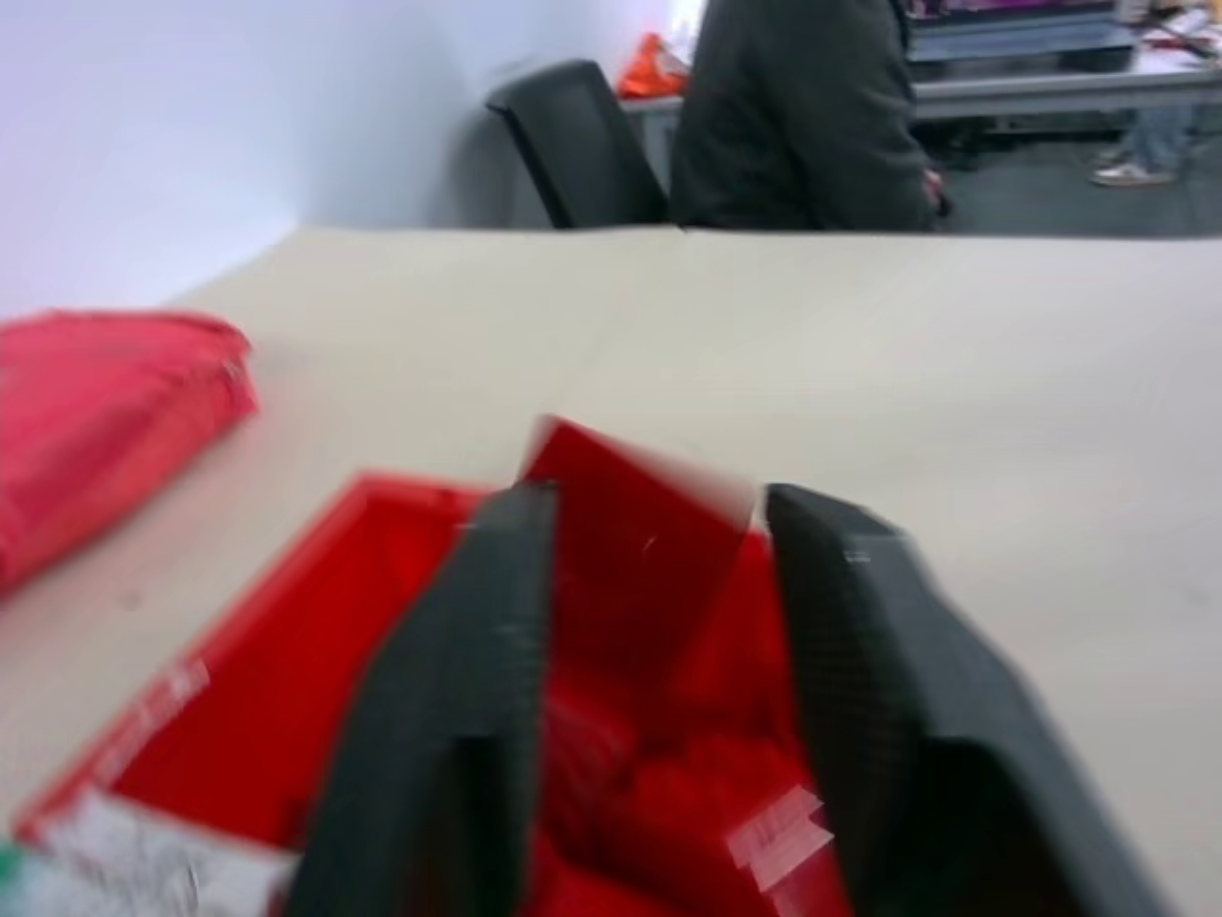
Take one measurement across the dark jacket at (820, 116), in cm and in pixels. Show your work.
Actual size ≈ 27.3 cm
Opposite edges: (678, 116), (911, 116)
Apparent size = 911 − 678 = 233 px
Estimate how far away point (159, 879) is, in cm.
13.9
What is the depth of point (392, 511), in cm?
23.7
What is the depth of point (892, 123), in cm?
79.7
